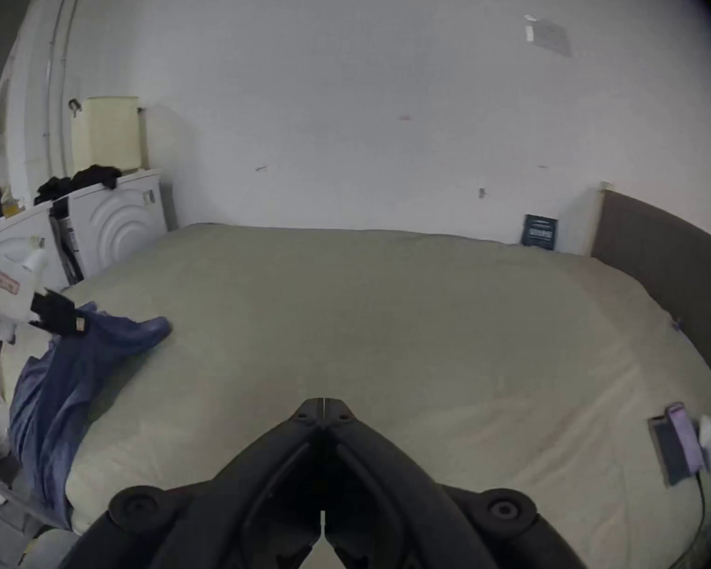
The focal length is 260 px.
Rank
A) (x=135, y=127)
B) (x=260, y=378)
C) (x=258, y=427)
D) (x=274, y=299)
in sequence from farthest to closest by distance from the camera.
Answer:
1. (x=135, y=127)
2. (x=274, y=299)
3. (x=260, y=378)
4. (x=258, y=427)

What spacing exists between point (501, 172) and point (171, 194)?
1.707 meters

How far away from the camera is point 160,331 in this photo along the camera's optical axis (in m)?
0.398

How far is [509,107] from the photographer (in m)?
0.802

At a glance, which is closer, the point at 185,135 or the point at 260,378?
the point at 260,378

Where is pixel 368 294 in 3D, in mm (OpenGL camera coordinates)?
(28, -22, -573)

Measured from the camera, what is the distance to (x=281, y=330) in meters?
0.449

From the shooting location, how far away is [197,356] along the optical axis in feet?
1.224

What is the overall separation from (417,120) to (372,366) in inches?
37.80

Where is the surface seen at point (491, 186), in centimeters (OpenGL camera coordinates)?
(57.3, 40.3, -96.5)

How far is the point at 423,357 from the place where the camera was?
400 mm

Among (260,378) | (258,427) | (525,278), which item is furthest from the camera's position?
(525,278)

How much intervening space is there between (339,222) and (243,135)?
2.065 ft

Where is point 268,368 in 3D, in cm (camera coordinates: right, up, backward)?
(-12.8, -12.6, -36.7)

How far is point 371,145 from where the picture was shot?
98.6 cm

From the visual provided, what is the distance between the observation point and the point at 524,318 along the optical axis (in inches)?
19.21

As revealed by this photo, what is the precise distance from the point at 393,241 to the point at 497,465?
0.786 m

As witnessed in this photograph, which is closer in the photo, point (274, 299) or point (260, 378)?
point (260, 378)

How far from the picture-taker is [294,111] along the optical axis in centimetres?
96.6

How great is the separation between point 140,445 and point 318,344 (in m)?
0.309

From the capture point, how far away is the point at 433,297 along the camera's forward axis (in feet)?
1.847

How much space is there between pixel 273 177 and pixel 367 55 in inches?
27.22

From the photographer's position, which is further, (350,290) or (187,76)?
(187,76)
